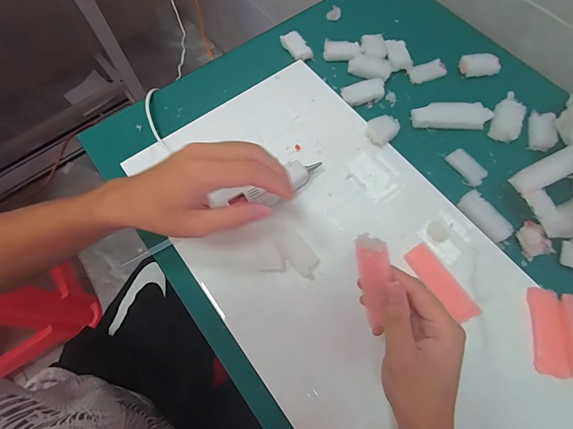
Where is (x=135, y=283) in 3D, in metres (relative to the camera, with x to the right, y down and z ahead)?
(-0.237, 0.108, 0.519)

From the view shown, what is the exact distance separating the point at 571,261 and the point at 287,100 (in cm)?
39.5

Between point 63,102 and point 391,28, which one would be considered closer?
point 391,28

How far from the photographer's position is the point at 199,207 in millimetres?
265

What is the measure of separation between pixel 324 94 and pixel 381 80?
0.278ft

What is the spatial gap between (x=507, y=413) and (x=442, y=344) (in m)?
0.167

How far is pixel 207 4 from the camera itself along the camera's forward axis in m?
1.374

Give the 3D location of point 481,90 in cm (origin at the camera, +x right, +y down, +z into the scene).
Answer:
(28.9, -18.4, 49.2)

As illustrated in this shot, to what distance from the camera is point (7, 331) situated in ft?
2.824

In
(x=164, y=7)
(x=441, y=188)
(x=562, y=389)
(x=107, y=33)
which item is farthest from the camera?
(x=164, y=7)

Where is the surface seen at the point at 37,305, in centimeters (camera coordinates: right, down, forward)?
(-70.0, 25.7, 93.3)

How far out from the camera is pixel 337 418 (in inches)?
12.99

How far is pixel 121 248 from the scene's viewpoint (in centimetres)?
119.3

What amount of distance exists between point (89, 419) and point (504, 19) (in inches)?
28.90

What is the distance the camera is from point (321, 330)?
35.9 centimetres

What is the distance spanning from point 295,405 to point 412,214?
249 millimetres

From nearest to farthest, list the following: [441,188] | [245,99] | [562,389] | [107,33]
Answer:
[562,389] < [441,188] < [245,99] < [107,33]

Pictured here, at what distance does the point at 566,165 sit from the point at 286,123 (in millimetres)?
317

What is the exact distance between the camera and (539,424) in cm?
32.4

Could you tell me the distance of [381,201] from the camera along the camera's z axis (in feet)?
1.351

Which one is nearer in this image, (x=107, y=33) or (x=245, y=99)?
(x=245, y=99)

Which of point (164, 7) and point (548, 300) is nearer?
point (548, 300)

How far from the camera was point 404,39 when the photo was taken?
517 mm
